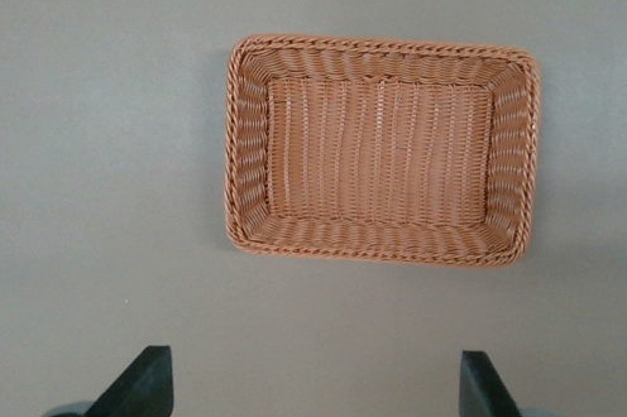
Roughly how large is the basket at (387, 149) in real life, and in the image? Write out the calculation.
Physical span ≈ 34.2 cm
Edges: (226, 141), (535, 159)
Span in pixels = √((535 - 226)² + (159 - 141)²) = 310 px
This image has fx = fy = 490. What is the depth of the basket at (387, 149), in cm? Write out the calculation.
Distance from the camera = focal length × physical span / span in pixels = 490 × 34.2 / 310 = 54.1 cm
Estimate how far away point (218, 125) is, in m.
0.604
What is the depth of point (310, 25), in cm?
59.1
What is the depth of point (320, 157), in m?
0.602
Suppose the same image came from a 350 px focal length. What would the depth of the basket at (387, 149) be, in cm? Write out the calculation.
Distance from the camera = focal length × physical span / span in pixels = 350 × 34.2 / 310 = 38.6 cm
